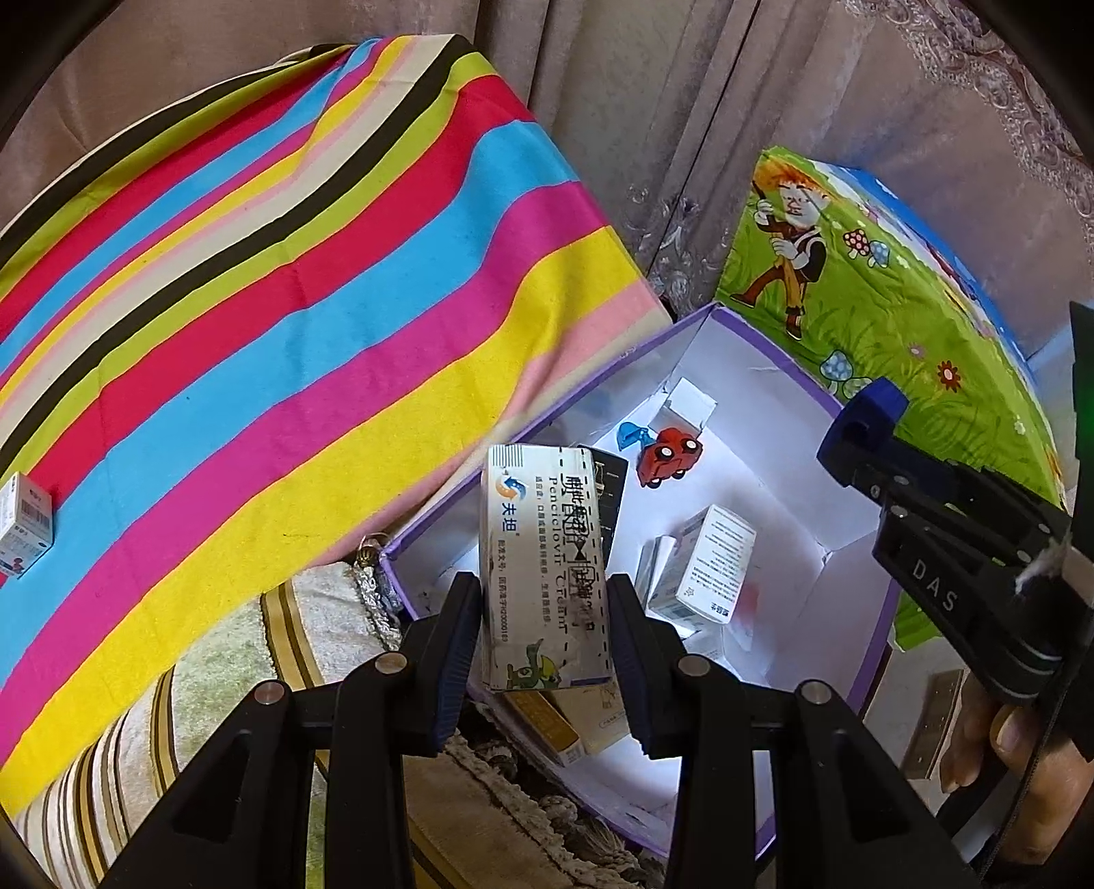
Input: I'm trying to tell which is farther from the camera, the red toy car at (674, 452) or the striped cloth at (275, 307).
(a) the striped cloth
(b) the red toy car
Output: b
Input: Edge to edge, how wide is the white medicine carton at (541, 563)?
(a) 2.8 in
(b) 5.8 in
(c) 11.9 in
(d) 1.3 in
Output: d
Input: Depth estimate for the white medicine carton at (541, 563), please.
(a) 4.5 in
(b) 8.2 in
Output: a
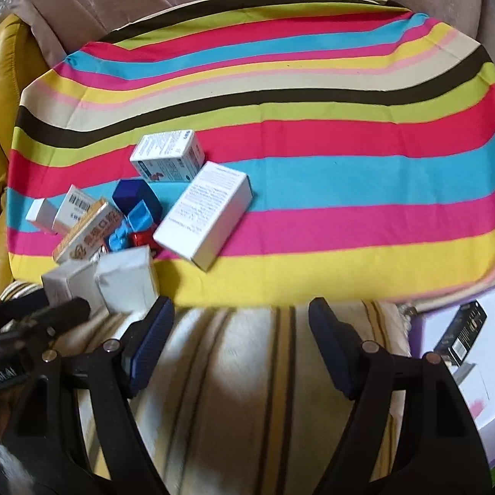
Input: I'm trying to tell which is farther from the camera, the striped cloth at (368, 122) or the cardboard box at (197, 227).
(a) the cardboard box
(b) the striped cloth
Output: b
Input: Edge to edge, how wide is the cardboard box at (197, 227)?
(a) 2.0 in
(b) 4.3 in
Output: a
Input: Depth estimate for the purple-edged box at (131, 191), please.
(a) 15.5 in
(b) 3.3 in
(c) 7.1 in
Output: c
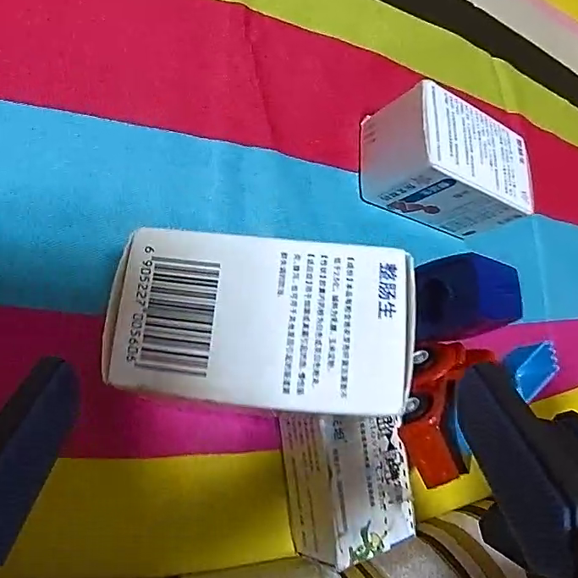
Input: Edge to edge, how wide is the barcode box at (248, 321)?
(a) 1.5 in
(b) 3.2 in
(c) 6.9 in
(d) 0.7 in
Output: a
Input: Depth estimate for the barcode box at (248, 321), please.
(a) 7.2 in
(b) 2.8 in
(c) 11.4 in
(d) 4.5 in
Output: d
